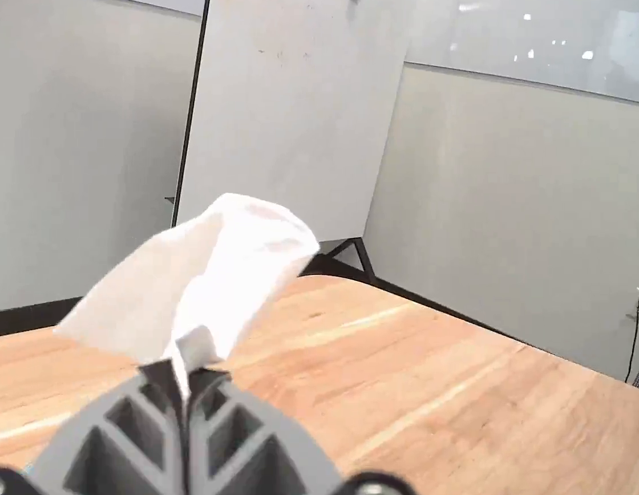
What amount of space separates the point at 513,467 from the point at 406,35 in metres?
2.428

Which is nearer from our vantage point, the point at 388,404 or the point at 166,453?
the point at 166,453

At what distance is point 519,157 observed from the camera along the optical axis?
261.2cm

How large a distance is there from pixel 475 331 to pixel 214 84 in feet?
4.486

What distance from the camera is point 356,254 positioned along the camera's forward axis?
3088 millimetres

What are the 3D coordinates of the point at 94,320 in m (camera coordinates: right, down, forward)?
(-0.058, 0.020, 0.140)

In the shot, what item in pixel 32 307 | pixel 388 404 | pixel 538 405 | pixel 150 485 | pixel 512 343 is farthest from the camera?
pixel 32 307

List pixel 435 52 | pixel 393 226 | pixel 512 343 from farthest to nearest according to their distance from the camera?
pixel 393 226 > pixel 435 52 > pixel 512 343

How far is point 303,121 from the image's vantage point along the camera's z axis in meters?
2.297

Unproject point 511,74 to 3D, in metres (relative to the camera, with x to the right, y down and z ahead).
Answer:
(0.877, -0.773, 2.593)

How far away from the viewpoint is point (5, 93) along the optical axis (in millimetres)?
1547

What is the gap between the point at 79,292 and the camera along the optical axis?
2.016 metres

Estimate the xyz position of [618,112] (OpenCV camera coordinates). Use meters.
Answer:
(1.230, -0.542, 2.350)

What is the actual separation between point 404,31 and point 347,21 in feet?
1.412

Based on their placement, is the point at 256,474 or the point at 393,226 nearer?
the point at 256,474

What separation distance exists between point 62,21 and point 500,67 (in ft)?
6.302

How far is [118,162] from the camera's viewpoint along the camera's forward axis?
77.61 inches

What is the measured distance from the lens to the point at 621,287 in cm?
241.9

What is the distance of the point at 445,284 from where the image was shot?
2875 mm

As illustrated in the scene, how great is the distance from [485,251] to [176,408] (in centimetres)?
276.6

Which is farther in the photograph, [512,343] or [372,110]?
[372,110]

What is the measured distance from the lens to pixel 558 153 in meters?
2.513

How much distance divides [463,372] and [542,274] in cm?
208.2
